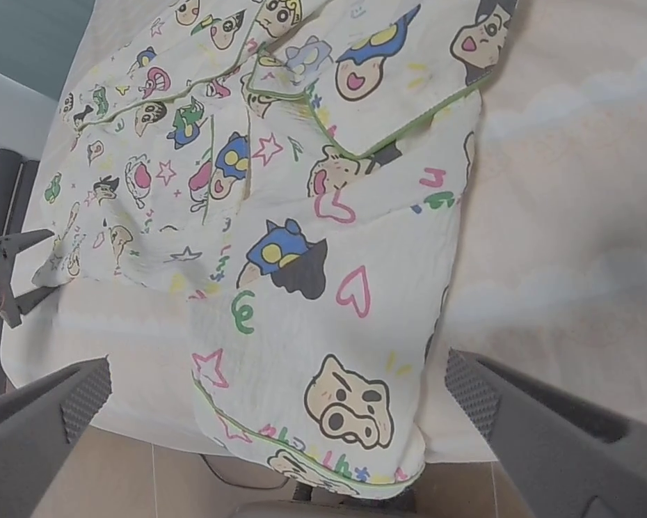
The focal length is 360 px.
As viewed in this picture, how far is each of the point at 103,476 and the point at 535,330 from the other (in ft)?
4.314

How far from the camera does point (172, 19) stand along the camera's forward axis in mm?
341

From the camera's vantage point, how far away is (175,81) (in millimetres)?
321

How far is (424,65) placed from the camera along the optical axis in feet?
0.473

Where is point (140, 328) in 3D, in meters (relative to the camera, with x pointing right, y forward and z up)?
(-0.143, 0.268, -0.060)

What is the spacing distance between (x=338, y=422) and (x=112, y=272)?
242 millimetres

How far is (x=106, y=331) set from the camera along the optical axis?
297mm

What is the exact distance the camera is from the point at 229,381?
193 millimetres

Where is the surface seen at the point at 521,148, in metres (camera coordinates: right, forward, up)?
(0.091, 0.150, 0.046)

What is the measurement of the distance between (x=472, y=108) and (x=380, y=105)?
0.041m

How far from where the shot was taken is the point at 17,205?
1551 millimetres

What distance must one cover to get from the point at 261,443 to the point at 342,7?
27.8cm

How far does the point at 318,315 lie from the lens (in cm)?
18.5

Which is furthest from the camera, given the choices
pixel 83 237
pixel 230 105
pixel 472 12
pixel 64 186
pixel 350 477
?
pixel 64 186

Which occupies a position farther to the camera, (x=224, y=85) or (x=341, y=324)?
(x=224, y=85)

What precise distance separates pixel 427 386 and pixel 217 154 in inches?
8.09

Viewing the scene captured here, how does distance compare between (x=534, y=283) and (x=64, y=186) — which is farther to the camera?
(x=64, y=186)

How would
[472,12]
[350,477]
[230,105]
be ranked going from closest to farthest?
[472,12]
[350,477]
[230,105]

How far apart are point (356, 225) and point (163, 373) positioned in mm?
182

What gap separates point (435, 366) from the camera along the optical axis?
15.9 cm

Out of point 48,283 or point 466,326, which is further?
point 48,283

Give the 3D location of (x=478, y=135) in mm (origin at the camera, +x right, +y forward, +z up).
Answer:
(74, 158, 54)

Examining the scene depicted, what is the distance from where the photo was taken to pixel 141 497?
0.856 metres
